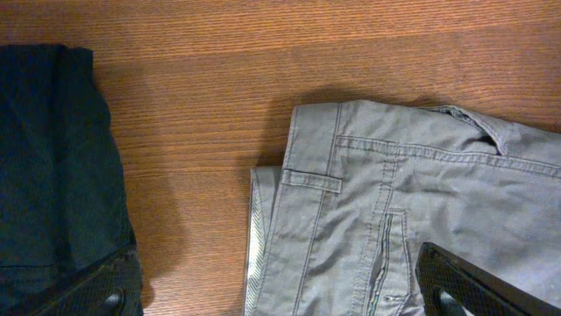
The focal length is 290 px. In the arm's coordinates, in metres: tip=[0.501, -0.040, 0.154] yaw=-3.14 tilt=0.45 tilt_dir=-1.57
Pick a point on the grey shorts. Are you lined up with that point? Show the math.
Grey shorts: pixel (400, 176)
Where the gripper would land: (279, 198)
Error right in the image ≈ 0.099 m
Error up in the image ≈ 0.019 m
Image right, in the arm's axes = (cos(yaw), sin(yaw)) = (cos(-3.14), sin(-3.14)) = (-1.000, -0.002)
Image up, in the arm's axes = (-sin(yaw), cos(yaw)) = (0.002, -1.000)
Move = error right · image right + error up · image up = 0.099 · (-1.000, -0.002) + 0.019 · (0.002, -1.000) = (-0.099, -0.019) m
Goal = tip + move = (0.501, -0.040) + (-0.099, -0.019) = (0.402, -0.059) m
Length of the move = √((-0.099)² + (-0.019)²) = 0.101 m
Lined up (within 0.02 m)? 0.101 ≥ 0.02, so no
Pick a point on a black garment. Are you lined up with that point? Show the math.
Black garment: pixel (65, 224)
Where the gripper would land: (279, 198)
Error right in the image ≈ -0.156 m
Error up in the image ≈ -0.018 m
Image right, in the arm's axes = (cos(yaw), sin(yaw)) = (cos(-3.14), sin(-3.14)) = (-1.000, -0.002)
Image up, in the arm's axes = (-sin(yaw), cos(yaw)) = (0.002, -1.000)
Move = error right · image right + error up · image up = -0.156 · (-1.000, -0.002) + (-0.018) · (0.002, -1.000) = (0.156, 0.018) m
Goal = tip + move = (0.501, -0.040) + (0.156, 0.018) = (0.657, -0.022) m
Length of the move = √(0.156² + 0.018²) = 0.157 m
Lined up (within 0.02 m)? 0.157 ≥ 0.02, so no
